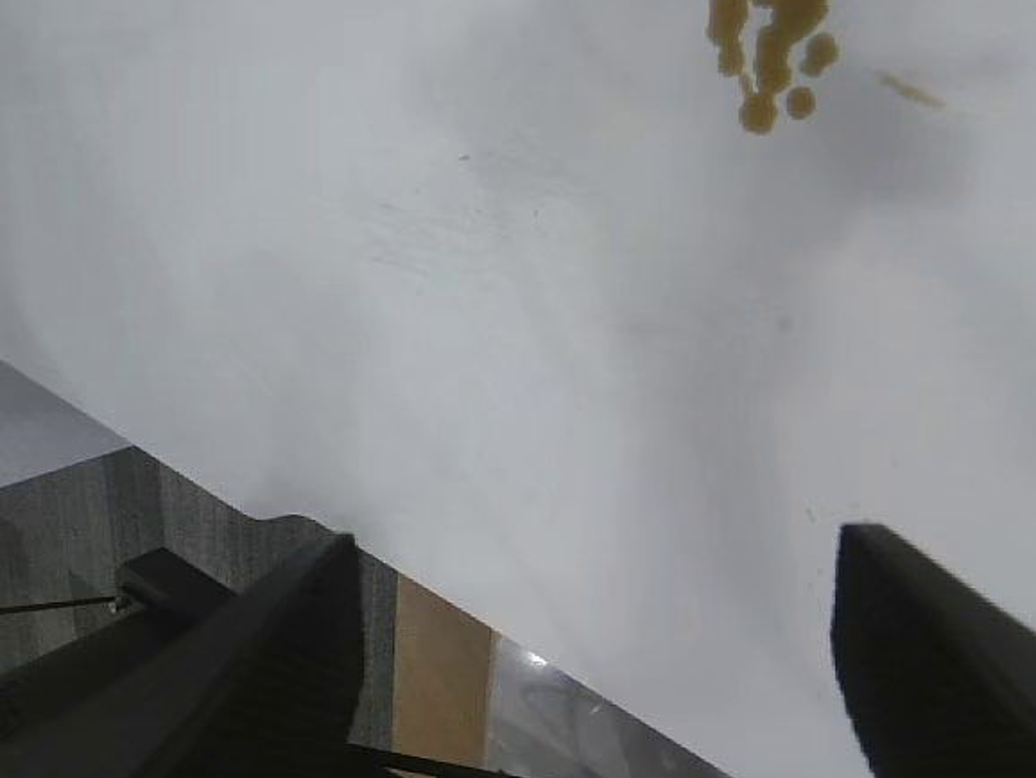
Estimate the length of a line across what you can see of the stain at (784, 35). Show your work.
True span ~ 4.3 cm
Opposite edges: (711, 18), (839, 49)
Apparent span = sqrt((839 - 711)**2 + (49 - 18)**2) = 132 px
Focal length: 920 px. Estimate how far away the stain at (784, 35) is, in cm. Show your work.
Depth = focal length * true span / apparent span = 920 * 4.3 / 132 = 30.0 cm
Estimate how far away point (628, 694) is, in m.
0.371
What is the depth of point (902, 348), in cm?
28.6
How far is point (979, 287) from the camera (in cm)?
27.1
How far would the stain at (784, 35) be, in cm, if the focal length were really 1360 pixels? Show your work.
Depth = focal length * true span / apparent span = 1360 * 4.3 / 132 = 44.3 cm
